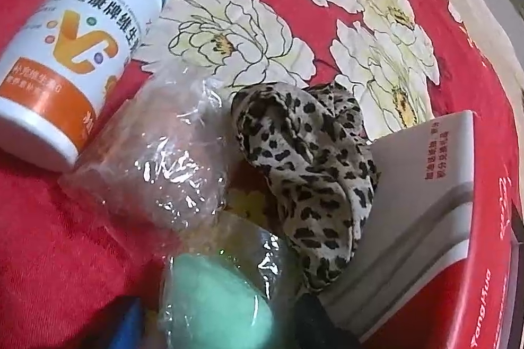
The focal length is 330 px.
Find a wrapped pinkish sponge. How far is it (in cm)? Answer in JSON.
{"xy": [156, 163], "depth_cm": 10.2}
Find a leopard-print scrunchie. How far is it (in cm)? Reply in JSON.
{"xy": [309, 169], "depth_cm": 11.5}
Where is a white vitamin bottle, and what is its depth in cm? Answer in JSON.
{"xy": [77, 53], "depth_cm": 9.1}
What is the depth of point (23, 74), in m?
0.082
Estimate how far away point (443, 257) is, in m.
0.093
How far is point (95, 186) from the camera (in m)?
0.105
